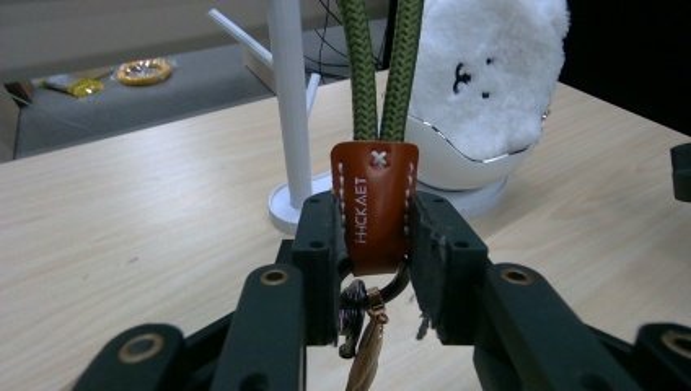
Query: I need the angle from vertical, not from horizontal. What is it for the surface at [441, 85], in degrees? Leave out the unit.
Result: 21
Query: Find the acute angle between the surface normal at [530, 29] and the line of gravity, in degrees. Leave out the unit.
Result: 82
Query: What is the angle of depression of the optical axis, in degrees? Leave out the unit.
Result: 42
